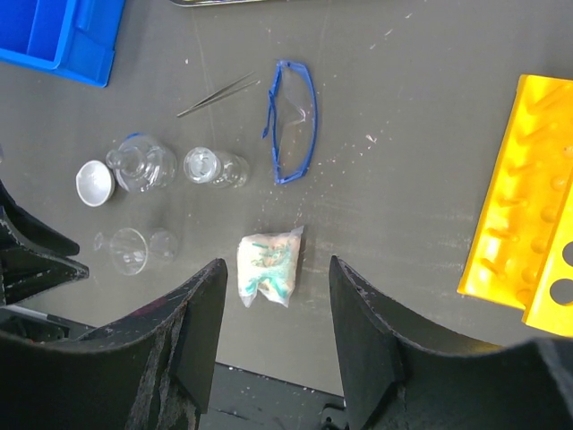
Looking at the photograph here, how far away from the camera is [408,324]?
3.18 inches

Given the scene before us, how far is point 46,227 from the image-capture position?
0.384 m

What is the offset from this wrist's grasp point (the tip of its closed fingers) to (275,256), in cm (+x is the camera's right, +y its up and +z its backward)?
(-0.9, -2.6, -27.0)

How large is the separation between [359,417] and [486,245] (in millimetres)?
330

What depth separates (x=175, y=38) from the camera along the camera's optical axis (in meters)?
0.484

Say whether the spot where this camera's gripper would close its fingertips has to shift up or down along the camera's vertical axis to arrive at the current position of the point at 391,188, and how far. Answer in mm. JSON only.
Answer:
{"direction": "up", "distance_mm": 54}

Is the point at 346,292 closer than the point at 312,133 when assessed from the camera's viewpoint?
Yes

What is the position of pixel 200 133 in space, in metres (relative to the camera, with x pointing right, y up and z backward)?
(-0.117, 0.115, -0.475)

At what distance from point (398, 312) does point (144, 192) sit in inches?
18.86

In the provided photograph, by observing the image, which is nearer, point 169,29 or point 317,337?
point 317,337

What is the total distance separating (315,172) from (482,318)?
0.246 meters

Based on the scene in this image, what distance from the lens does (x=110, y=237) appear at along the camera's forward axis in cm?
52.3

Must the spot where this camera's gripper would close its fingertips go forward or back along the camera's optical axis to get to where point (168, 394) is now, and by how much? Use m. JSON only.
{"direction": "back", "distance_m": 0.077}

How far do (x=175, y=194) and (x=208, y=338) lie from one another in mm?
406

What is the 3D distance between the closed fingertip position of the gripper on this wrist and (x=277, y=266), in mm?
262

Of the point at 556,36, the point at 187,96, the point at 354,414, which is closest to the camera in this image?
the point at 354,414

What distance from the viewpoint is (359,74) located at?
1.348 feet

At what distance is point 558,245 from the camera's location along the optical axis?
277 mm

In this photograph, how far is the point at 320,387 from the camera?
430mm

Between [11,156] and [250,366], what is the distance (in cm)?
52.5

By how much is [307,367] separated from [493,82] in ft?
1.275

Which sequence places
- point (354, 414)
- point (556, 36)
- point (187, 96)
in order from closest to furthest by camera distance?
point (354, 414) → point (556, 36) → point (187, 96)

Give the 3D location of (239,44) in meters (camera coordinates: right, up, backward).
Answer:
(-0.061, 0.227, -0.456)

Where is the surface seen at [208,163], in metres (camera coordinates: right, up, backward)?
(-0.083, 0.058, -0.374)

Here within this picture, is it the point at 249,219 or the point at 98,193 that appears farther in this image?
the point at 98,193

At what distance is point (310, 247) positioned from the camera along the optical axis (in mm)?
432

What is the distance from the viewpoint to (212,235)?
47.2 centimetres
